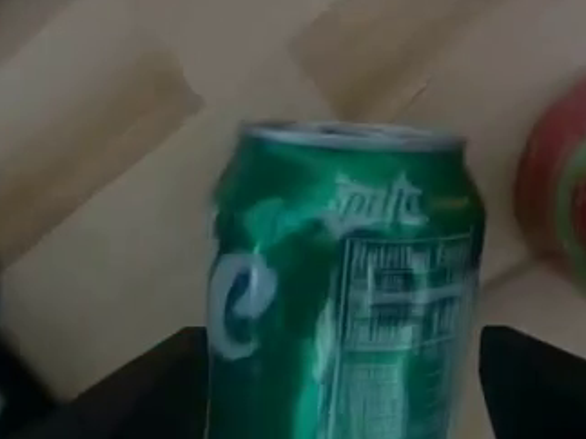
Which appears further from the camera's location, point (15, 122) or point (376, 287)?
point (15, 122)

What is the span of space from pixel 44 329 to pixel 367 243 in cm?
14.0

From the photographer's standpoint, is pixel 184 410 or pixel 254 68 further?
pixel 254 68

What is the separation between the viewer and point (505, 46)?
0.565ft

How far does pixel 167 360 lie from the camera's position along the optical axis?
0.088 meters

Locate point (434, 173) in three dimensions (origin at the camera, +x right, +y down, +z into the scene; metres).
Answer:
(0.024, -0.008, 0.103)

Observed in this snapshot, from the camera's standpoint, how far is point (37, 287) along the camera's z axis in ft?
0.625

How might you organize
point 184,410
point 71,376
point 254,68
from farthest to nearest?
point 71,376 > point 254,68 > point 184,410

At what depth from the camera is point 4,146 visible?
182 millimetres

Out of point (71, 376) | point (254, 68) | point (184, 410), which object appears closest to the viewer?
point (184, 410)

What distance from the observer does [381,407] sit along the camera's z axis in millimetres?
99

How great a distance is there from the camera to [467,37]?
0.172m

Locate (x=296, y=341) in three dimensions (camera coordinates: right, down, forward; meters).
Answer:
(0.001, 0.021, 0.098)

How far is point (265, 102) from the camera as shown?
0.580 feet

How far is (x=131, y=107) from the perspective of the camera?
0.178 meters

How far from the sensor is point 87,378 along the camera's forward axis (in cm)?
19.6

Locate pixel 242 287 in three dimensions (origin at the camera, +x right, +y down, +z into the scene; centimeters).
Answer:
(-0.9, 1.2, 10.2)

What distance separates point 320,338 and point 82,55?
0.124 meters

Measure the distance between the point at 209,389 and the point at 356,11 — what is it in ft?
0.382

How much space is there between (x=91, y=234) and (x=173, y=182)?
3.2 cm

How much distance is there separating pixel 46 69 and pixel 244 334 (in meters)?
0.119

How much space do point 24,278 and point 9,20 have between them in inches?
3.13

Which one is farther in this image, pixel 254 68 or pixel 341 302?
pixel 254 68
